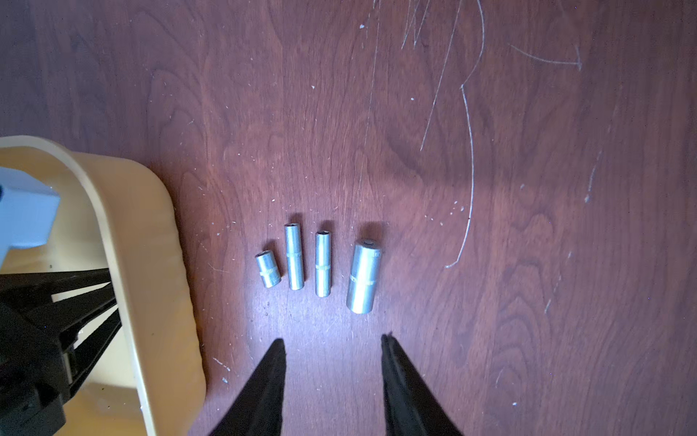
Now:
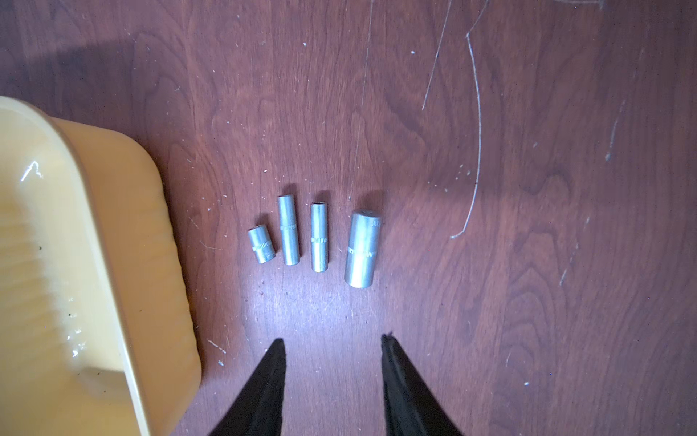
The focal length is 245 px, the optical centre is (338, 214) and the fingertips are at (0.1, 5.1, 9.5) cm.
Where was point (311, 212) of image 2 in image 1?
[316, 240]
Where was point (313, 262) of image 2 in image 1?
[317, 288]
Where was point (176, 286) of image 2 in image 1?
[185, 307]
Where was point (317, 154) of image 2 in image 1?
[322, 187]
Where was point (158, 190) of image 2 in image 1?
[170, 215]
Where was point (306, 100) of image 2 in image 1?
[313, 137]
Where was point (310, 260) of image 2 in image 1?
[314, 285]
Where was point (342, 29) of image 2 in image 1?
[348, 76]
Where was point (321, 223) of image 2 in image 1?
[325, 252]
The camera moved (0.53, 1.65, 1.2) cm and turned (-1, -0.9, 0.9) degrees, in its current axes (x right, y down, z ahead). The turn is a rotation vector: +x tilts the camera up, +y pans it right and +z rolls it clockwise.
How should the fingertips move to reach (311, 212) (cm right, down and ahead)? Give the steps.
In image 1: (316, 240)
Lens distortion: small
Corrected for the turn = (316, 240) rotated by (1, 0.9, -0.9) degrees = (320, 236)
Parallax in y = 236 - 212 = 24 px
Pixels from centre = 236 - 214 = 22 px
Depth = (focal length × move down - pixels from centre × move ahead) / parallax = (245 × 1.65 - 22 × 1.2) / 24 = (404.25 - 26.4) / 24 = 377.85 / 24 = 15.7 cm
Right of the camera = (x - centre x) × depth / focal length = (311 - 338) × 15.7 / 245 = -1.7 cm
Down from the camera = (y - centre y) × depth / focal length = (212 - 214) × 15.7 / 245 = -0.1 cm
From the fingertips = (right, down, depth) - fingertips = (-1.7, -0.1, 15.7) - (0.1, 5.1, 9.5) = (-1.8, -5.2, 6.2) cm
Between the fingers? no
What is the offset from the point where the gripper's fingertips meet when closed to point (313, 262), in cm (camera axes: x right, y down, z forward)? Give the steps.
In image 1: (317, 288)
Lens distortion: small, but non-square pixels can throw off triangulation
Depth ≈ 17.3 cm
Right of the camera ≈ -1.8 cm
Down from the camera ≈ 3.2 cm
From the fingertips = (right, down, depth) - fingertips = (-1.8, 3.2, 17.3) - (0.1, 5.1, 9.5) = (-1.9, -1.9, 7.8) cm
Between the fingers? no
